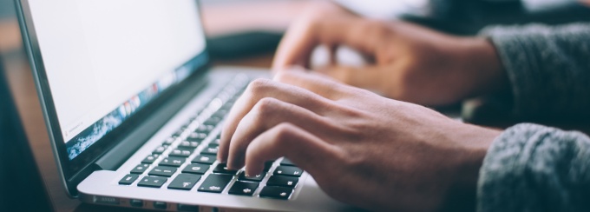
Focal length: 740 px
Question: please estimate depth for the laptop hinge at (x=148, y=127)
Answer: 57.5 cm

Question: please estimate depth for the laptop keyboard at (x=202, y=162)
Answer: 51.2 cm

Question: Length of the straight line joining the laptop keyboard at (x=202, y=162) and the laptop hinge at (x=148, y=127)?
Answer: 8.3 cm

